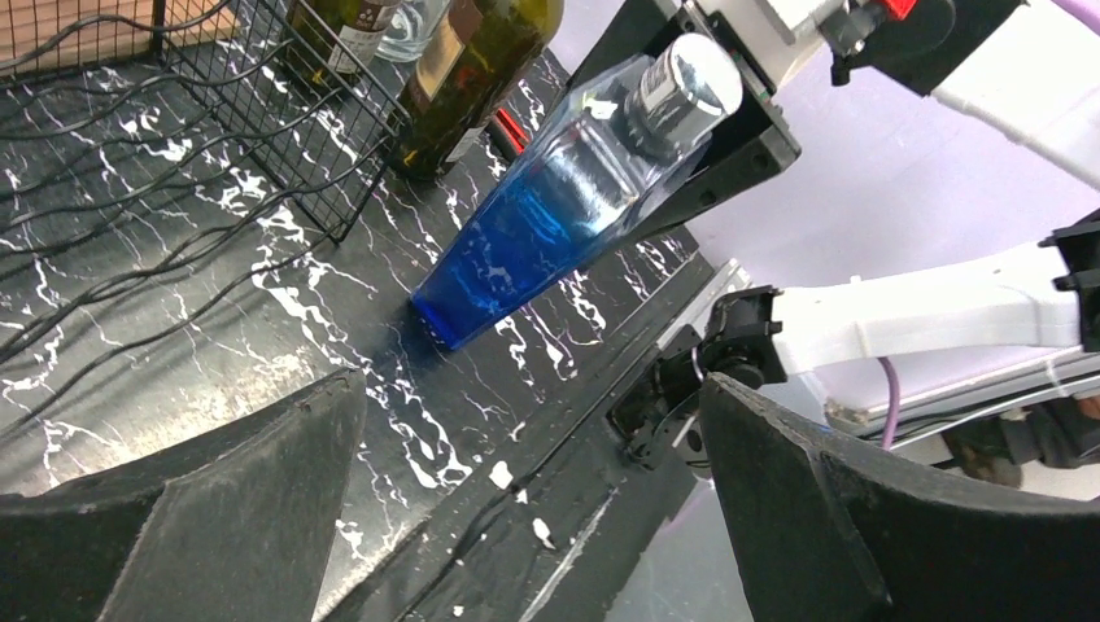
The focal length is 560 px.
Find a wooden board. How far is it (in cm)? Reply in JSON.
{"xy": [97, 51], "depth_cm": 38.1}
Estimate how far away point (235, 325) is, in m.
0.37
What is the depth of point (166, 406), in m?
0.33
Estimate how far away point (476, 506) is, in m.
0.42
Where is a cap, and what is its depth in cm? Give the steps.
Pixel: (689, 90)
Endpoints: (656, 60), (718, 122)
Span in pixels = √((718 - 656)² + (122 - 60)²) = 88 px
Real span ≈ 3.3 cm
Depth = focal length · real span / span in pixels = 560 · 3.3 / 88 = 21.0 cm
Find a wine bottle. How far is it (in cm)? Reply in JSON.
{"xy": [353, 31], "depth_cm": 44.2}
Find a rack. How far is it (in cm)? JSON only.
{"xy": [170, 123], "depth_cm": 40.3}
